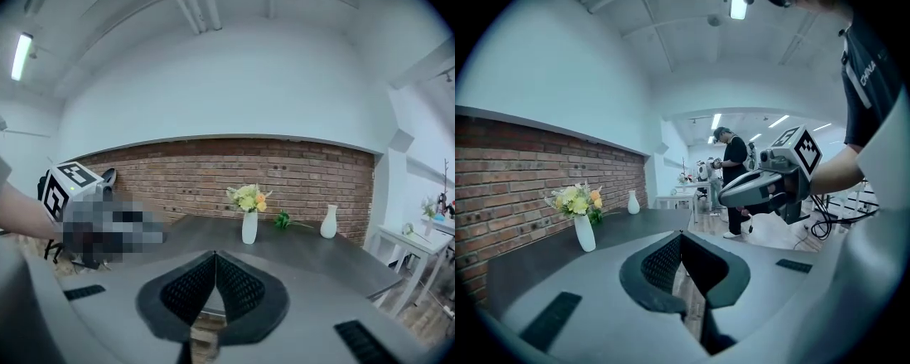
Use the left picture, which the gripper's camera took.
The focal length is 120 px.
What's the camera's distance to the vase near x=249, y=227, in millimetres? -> Around 623 mm.
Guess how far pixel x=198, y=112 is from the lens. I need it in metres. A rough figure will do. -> Approximately 0.93 m.
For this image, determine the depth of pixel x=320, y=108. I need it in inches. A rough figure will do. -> The camera is 33 in from pixel x=320, y=108.
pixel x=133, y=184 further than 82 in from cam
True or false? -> False
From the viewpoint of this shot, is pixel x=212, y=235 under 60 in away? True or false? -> True
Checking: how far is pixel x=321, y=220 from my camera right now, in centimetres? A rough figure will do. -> It's 97 cm away.
